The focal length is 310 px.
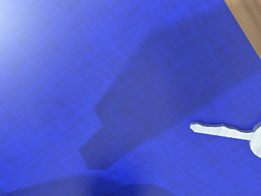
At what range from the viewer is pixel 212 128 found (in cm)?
15.4

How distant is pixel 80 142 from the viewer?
165 mm

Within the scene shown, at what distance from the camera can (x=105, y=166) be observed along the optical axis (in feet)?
0.572

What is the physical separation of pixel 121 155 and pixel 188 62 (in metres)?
0.065

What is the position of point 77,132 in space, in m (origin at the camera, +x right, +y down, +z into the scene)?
(-0.027, 0.018, 0.161)

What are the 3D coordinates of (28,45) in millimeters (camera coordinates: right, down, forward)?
(-44, -23, 135)

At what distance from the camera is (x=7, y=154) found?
0.171 metres

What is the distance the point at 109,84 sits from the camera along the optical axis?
0.474ft

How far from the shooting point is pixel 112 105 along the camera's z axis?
151mm

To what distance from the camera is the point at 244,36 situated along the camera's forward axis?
12.9cm

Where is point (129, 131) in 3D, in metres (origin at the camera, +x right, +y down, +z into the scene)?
(-0.001, 0.017, 0.160)

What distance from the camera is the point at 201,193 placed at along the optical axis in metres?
0.185

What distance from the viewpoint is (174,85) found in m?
0.144
